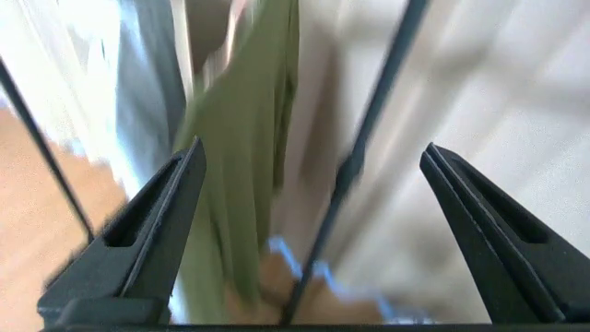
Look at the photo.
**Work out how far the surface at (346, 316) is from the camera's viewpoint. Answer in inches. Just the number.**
40.6

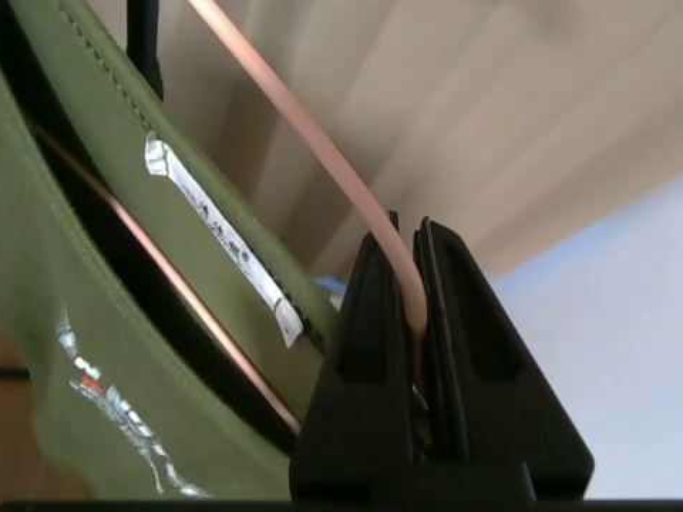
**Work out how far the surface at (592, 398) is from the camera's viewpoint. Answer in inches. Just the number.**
31.2

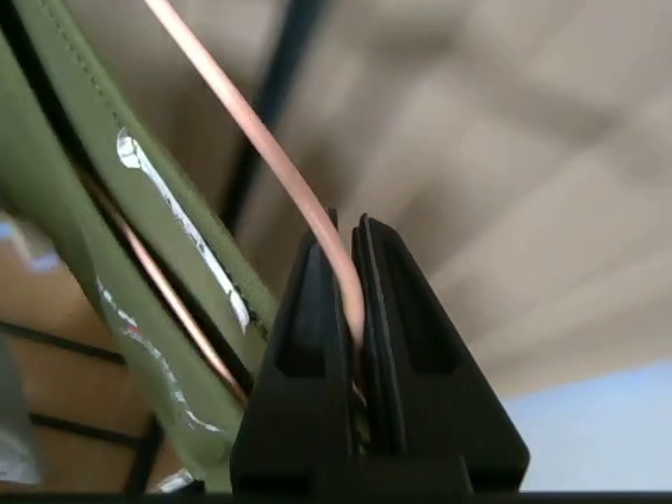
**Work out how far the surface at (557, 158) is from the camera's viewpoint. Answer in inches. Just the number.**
22.1

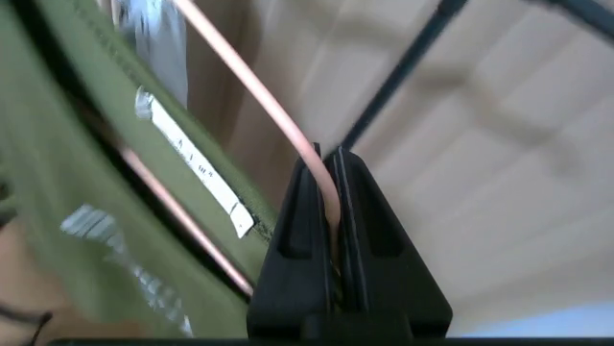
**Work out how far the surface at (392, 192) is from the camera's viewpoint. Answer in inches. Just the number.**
33.4

